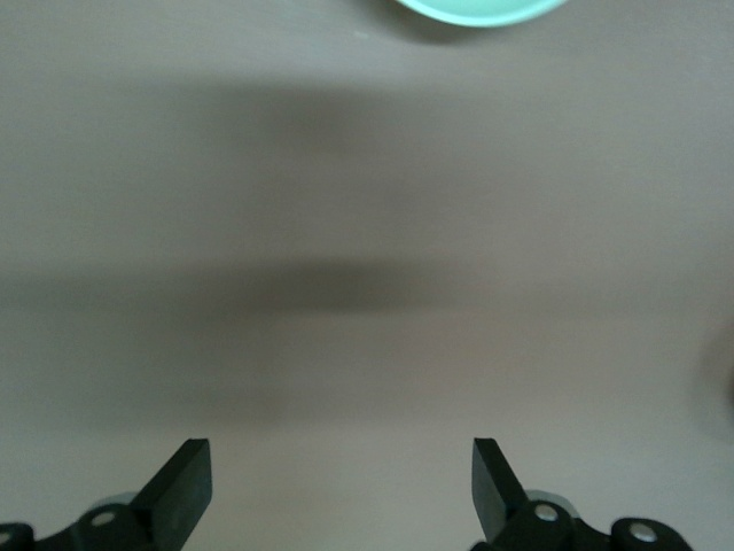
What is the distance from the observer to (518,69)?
240 mm

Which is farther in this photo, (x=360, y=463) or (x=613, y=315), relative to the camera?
(x=360, y=463)

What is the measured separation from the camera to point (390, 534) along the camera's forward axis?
1.346ft

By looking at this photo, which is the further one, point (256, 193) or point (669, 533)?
point (256, 193)

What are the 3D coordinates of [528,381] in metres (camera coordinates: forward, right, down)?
(0.343, 0.122, 0.078)

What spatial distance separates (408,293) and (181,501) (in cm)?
19.4

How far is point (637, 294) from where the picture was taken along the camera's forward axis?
31.6 cm

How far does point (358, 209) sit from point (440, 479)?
253 mm

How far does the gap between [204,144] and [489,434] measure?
0.30 m

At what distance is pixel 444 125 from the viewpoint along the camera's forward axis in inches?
9.82

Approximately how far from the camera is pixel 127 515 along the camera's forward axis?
105 mm

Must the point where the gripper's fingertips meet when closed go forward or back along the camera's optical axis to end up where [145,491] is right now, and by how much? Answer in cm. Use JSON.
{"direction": "back", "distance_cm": 4.8}

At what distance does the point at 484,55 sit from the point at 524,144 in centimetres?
5.5

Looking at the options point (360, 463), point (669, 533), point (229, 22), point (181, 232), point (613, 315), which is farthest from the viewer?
point (360, 463)

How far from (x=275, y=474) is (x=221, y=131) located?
267mm

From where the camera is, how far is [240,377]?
1.022 ft

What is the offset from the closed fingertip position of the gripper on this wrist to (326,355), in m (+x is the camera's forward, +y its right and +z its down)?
(0.147, -0.021, -0.010)

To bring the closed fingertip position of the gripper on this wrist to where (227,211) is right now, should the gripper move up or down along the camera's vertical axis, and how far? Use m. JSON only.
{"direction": "up", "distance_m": 0.102}

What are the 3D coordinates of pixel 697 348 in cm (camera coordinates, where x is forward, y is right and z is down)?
(34.6, 25.7, 5.3)

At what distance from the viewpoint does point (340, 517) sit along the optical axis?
39.1cm

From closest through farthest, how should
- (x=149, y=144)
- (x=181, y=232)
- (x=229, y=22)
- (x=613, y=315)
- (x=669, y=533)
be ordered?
(x=669, y=533) → (x=229, y=22) → (x=149, y=144) → (x=181, y=232) → (x=613, y=315)

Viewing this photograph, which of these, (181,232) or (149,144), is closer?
(149,144)

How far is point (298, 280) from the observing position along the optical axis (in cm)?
28.3

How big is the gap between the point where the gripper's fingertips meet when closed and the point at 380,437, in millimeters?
200

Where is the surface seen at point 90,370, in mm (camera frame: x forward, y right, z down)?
(297, -189, 60)

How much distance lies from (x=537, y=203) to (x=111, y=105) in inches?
9.70

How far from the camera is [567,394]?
13.90 inches
